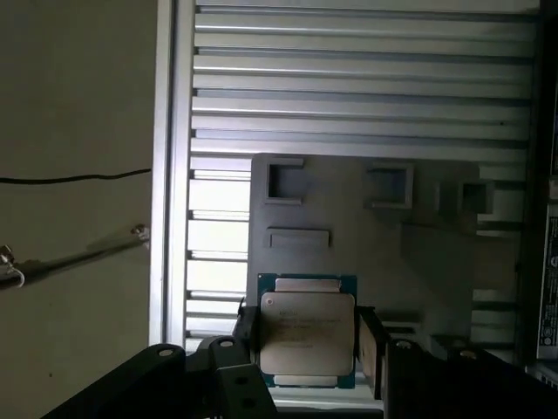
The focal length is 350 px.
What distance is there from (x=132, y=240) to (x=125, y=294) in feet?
0.623

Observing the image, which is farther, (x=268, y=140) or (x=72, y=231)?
(x=72, y=231)

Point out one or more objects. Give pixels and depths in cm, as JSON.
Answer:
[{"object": "chip", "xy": [307, 332], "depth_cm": 15.5}, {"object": "grey tray", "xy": [349, 236], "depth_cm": 32.9}]

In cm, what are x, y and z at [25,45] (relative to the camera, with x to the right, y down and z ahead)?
(-86.1, -56.8, 115.6)

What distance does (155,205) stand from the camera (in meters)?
0.336

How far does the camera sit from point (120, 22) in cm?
115.0

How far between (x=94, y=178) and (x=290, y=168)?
3.497 ft

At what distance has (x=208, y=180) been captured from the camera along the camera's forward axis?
1.103ft

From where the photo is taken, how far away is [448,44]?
32.6cm

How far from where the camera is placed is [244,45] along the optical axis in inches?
13.02

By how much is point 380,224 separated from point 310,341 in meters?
0.197

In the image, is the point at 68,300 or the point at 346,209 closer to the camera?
the point at 346,209

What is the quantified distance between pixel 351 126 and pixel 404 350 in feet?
0.842

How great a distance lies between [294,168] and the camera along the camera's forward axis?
313mm

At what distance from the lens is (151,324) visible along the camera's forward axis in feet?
1.114

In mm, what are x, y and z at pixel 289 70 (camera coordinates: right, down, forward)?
(10, -138, 331)

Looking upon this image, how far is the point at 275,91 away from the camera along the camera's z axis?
1.089ft

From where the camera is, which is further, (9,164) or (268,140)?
(9,164)
